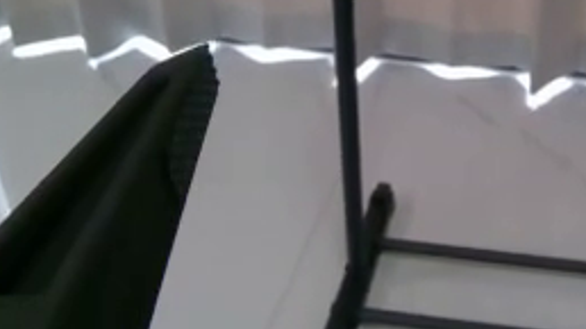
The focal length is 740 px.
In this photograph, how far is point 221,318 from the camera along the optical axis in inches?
41.80

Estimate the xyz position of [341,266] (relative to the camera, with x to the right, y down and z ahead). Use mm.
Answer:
(76, 149, 1110)

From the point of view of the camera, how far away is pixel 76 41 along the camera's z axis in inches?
65.19

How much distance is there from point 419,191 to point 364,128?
196mm

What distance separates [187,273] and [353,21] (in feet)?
1.645

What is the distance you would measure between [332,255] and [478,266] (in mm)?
217

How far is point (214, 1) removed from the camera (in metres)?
1.521

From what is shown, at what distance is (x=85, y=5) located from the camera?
155.7 centimetres

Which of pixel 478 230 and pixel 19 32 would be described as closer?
pixel 478 230

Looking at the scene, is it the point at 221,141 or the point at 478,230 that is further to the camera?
the point at 221,141

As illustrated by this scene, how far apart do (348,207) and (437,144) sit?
0.416 m

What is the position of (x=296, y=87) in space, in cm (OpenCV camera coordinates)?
(1.2, -15.2, 146.7)

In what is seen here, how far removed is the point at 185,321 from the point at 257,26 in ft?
2.157

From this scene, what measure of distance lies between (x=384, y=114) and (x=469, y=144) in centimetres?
17.5

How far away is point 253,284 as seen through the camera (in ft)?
3.618

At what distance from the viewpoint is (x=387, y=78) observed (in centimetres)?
147.0

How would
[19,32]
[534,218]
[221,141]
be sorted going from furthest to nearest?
[19,32] > [221,141] > [534,218]

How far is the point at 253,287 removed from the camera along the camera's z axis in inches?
43.27

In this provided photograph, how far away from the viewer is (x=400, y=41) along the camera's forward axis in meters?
1.434

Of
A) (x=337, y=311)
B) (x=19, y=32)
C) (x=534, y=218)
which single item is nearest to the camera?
(x=337, y=311)

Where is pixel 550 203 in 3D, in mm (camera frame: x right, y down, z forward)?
(423, 67, 1173)

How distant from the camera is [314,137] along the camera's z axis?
1352mm
